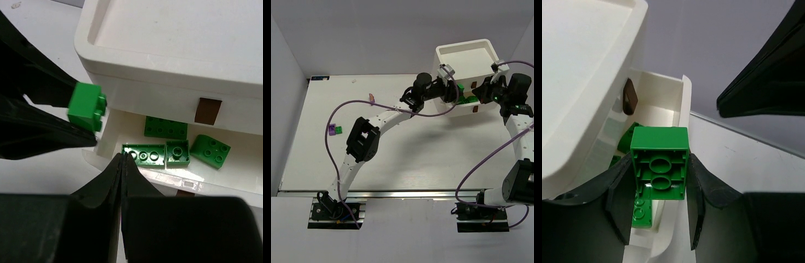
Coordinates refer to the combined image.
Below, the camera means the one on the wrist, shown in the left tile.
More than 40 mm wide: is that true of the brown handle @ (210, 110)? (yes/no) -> No
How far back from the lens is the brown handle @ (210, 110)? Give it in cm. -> 20.7 cm
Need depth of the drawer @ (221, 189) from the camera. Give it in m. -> 0.232 m
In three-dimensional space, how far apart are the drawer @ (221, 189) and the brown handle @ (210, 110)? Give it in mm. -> 89 mm
